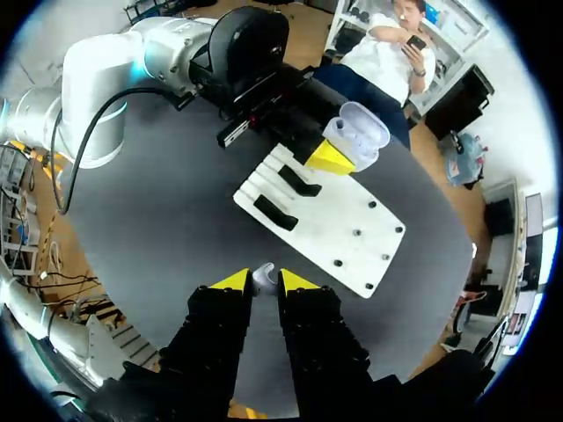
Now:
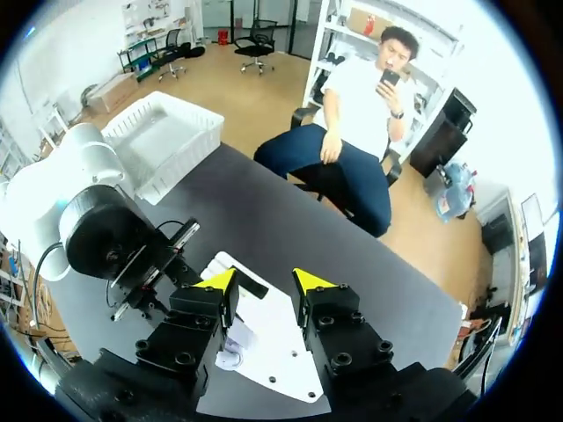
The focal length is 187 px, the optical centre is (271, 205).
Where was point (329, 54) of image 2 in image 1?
[353, 8]
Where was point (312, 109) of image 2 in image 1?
[340, 52]
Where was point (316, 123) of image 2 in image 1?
[344, 64]
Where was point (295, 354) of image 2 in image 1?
[358, 233]
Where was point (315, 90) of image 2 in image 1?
[337, 39]
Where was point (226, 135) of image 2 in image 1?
hidden
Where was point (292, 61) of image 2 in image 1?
[311, 12]
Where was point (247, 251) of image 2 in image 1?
hidden
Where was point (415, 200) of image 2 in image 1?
[428, 156]
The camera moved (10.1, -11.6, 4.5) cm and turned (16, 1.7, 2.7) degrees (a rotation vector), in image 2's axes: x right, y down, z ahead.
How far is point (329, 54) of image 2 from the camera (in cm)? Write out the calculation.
Match in image 1: (353, 8)
Lens distortion: too large to triangulate
Estimated depth ≈ 123.9 cm
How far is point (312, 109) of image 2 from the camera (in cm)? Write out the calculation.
Match in image 1: (340, 52)
Lens distortion: too large to triangulate
Estimated depth ≈ 87.1 cm
